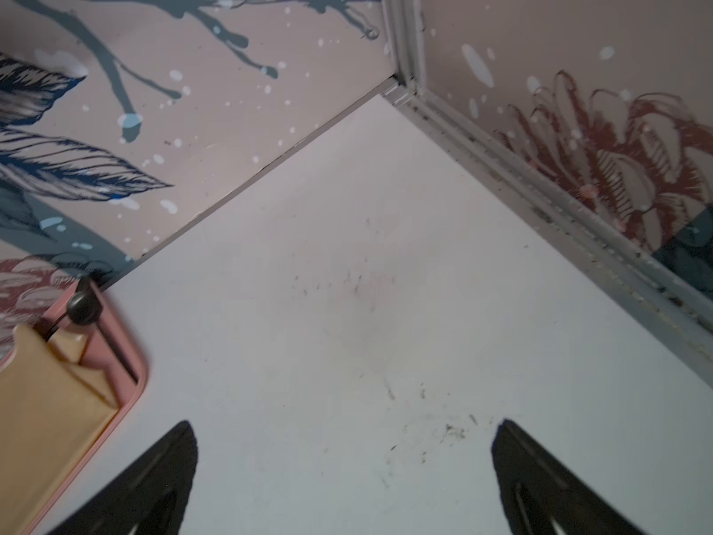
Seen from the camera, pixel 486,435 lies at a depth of 27.6 centimetres.
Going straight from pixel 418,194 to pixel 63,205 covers 50.2 centimetres.
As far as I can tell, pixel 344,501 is 27.9 centimetres from the camera.
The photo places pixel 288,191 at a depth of 45.7 centimetres.
